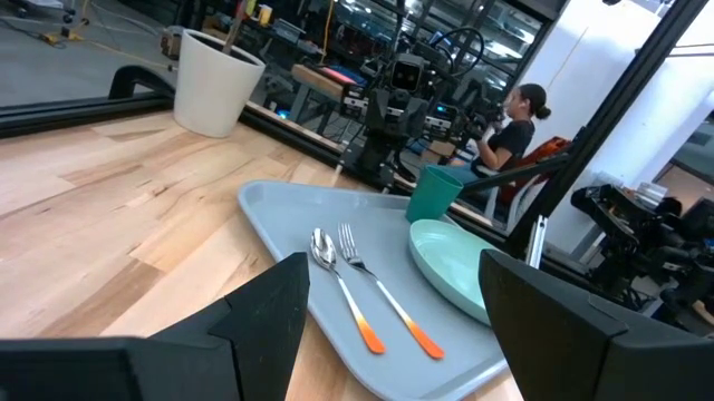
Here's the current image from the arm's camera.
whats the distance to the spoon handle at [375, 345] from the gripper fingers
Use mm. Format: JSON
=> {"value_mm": 264}
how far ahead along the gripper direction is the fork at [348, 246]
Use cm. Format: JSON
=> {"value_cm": 34.7}
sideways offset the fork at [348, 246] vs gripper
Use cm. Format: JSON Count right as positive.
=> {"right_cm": -2.7}
